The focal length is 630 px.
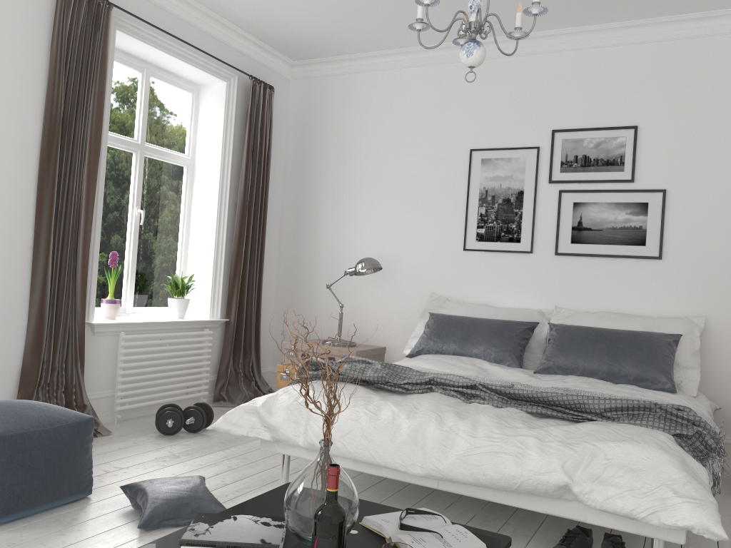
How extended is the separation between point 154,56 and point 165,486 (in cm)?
326

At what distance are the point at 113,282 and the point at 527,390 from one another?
9.70 ft

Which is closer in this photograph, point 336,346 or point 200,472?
point 200,472

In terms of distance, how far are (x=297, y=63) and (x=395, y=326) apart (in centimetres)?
256

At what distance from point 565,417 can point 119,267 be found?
3.19 metres

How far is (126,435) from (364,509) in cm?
241

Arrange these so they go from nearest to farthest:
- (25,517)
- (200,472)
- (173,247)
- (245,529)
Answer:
(245,529) < (25,517) < (200,472) < (173,247)

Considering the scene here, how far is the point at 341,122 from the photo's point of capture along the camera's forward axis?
18.4ft

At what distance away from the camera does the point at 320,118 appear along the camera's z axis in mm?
5717

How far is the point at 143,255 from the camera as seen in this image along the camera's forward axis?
4907 mm

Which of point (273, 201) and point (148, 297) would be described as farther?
point (273, 201)

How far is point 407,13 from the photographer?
15.1ft

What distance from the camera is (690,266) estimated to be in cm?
429

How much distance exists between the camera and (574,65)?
4.71 metres

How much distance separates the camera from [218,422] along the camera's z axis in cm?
302

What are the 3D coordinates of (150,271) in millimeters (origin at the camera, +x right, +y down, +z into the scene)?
(-1694, -20, 4982)

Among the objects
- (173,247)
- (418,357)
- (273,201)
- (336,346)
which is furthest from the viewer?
(273,201)

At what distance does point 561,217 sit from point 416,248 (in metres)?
1.18

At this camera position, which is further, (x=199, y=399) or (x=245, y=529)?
(x=199, y=399)

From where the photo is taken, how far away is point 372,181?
544 cm

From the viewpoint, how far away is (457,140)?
510 centimetres

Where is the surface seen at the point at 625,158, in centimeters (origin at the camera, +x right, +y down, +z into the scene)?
(185, -82, 451)

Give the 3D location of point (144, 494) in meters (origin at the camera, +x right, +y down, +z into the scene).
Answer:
(-0.92, 0.92, 2.64)
